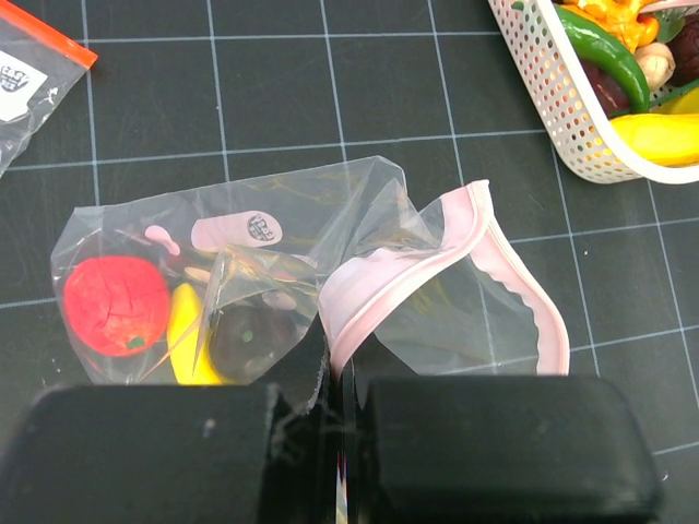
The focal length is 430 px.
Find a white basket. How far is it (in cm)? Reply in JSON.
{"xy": [588, 144], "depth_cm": 36.9}
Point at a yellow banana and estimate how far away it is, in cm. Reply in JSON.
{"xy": [186, 306], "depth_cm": 34.4}
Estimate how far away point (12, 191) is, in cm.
33.0
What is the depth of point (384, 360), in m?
0.095
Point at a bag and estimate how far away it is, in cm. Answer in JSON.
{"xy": [42, 62], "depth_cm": 33.6}
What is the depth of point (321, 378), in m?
0.085
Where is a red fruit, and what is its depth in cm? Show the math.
Location: (115, 295)
Endpoints: (64, 306), (169, 306)
Apparent size = 169 − 64 = 105 px
True size ≈ 7.7 cm
Distance from the camera = focal length × true size / apparent size = 430 × 7.7 / 105 = 31.5 cm
